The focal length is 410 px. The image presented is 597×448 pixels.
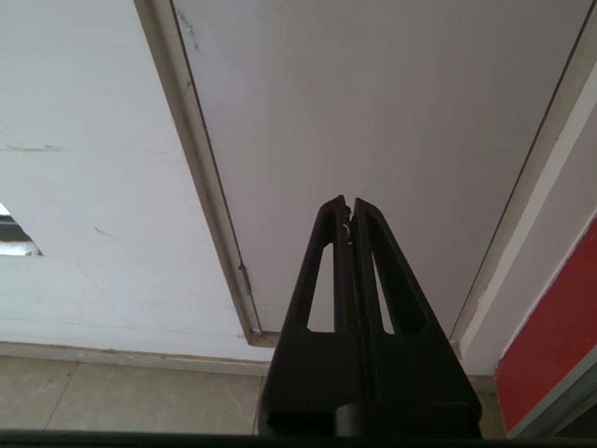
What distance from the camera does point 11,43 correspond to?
1.746 ft

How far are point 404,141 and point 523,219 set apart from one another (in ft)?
0.851

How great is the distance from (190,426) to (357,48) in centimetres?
104.4

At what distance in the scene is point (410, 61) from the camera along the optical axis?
0.513 m

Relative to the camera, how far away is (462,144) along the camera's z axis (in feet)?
1.940

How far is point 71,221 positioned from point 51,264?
0.191m

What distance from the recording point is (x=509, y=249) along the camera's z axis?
2.370 feet

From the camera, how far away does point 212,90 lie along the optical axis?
577 millimetres

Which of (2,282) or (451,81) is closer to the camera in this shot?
(451,81)

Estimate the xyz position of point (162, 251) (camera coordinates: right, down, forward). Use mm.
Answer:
(-271, 54, 819)

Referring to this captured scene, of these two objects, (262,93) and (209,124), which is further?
(209,124)

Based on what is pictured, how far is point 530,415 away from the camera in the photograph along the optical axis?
795 mm

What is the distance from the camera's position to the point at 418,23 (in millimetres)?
478

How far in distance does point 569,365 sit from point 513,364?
23.4 cm

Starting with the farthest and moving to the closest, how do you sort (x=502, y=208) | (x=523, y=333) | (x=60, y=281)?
(x=60, y=281) → (x=523, y=333) → (x=502, y=208)

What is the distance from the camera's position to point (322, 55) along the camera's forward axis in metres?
0.520

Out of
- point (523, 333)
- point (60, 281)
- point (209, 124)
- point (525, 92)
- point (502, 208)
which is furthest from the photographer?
point (60, 281)

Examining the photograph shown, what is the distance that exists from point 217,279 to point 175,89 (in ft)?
1.388

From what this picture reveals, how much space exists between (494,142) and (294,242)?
396mm

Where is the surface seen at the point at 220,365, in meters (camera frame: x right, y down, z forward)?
(-0.226, 0.409, 1.176)

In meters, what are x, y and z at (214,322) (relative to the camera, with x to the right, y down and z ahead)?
(-0.207, 0.242, 1.010)

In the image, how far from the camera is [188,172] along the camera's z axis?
65.3 cm

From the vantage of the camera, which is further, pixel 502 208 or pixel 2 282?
pixel 2 282
